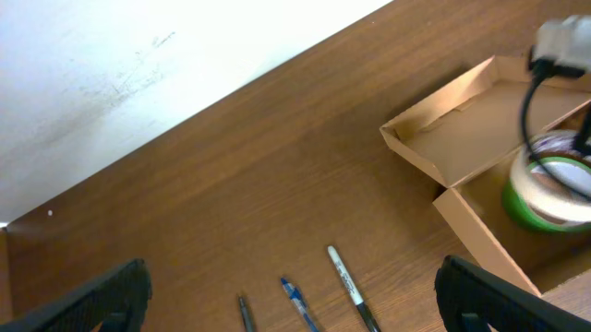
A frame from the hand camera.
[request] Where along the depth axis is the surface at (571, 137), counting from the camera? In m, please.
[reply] 0.338m.
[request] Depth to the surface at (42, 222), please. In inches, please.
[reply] 23.2in.
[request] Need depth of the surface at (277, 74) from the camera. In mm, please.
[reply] 555mm.
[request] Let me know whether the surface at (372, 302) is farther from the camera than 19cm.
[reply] Yes.
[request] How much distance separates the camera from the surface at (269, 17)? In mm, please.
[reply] 458mm.
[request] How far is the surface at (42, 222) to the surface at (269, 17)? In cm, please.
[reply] 58.8cm.
